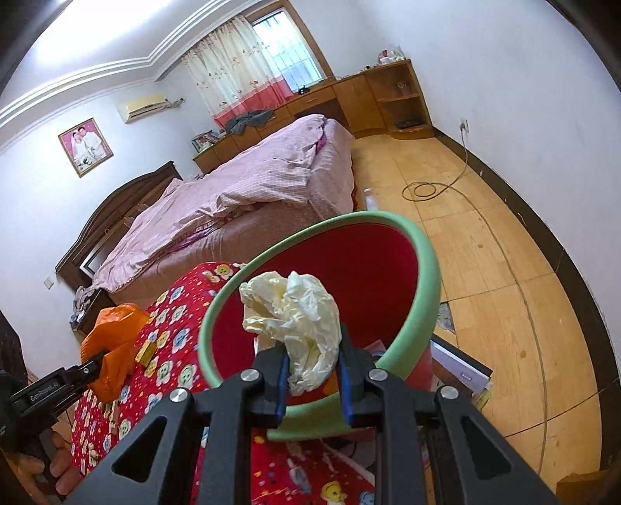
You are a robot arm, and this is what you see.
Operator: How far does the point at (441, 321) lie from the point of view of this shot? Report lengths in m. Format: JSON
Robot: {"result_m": 0.70}
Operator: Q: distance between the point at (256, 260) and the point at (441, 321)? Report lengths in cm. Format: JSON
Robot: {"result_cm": 67}
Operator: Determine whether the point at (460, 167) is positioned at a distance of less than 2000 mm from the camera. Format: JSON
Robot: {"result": true}
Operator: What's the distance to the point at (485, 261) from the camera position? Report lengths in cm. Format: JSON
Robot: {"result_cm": 76}
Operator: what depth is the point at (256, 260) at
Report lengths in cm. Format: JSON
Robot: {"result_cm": 32}
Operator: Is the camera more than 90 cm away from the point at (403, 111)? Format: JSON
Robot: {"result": true}
